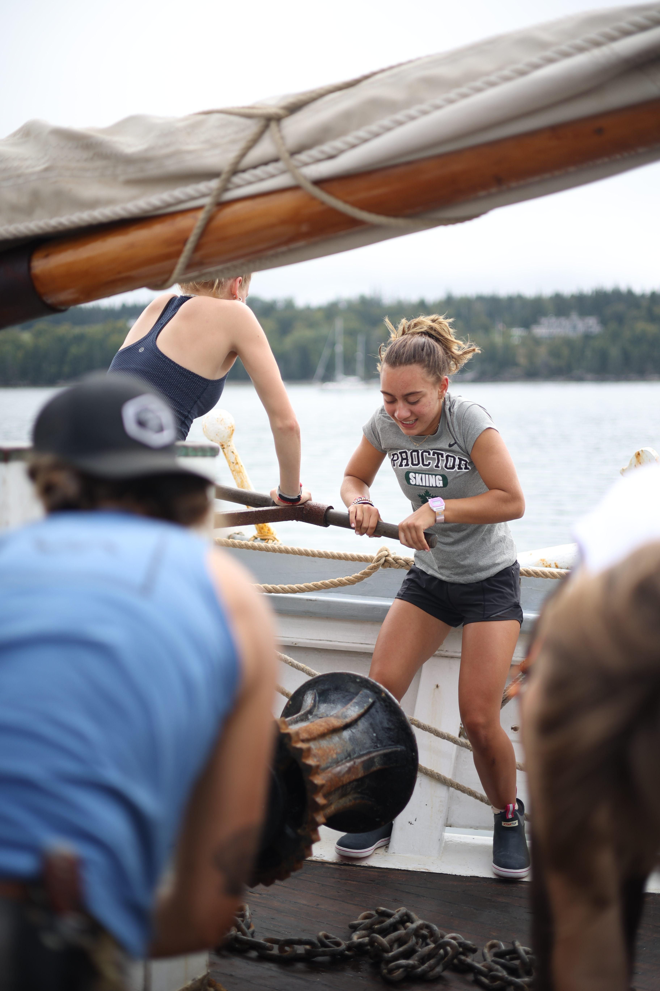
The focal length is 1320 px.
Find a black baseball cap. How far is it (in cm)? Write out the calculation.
Position in the image: (110, 429)
Endpoints: (37, 417), (175, 439)
Span in the image = √((175 - 37)² + (439 - 417)²) = 140 px
Real span ≈ 19.0 cm
Distance = focal length · real span / span in the image = 1320 · 19.0 / 140 = 179.1 cm
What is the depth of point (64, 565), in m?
1.663
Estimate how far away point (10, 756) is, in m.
1.617
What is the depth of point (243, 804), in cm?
176.8
